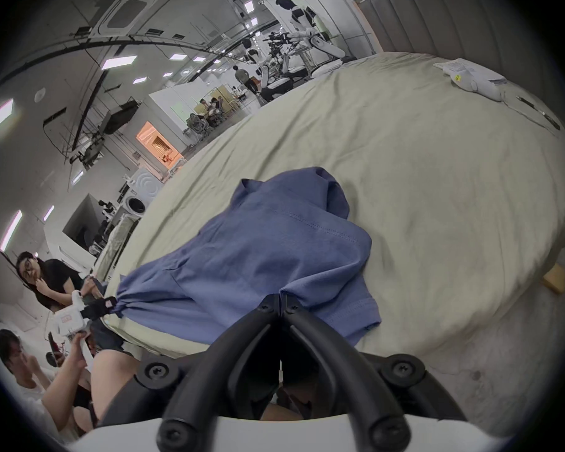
Does the surface at (199, 212) appear deeper in the image than the surface at (130, 255)? Reply YES or NO.
Answer: NO
Does the surface at (378, 224) appear deeper in the image than the surface at (413, 338)? Reply YES or NO.
Answer: YES
Does the surface at (330, 199) appear deeper in the image than the surface at (200, 105)? Reply YES or NO.
Answer: NO
Tell me the distance between the surface at (330, 199) and the surface at (189, 188).
Answer: 57.1 cm
I'd like the distance from the camera to the surface at (189, 188).
Answer: 58.6 cm
Not the pixel distance, the real one: how far is the surface at (200, 105) from the surface at (130, 255)?
Answer: 786.8 cm
How far apart, point to point, are the surface at (413, 338) and the surface at (199, 212)?
Answer: 42.3 cm
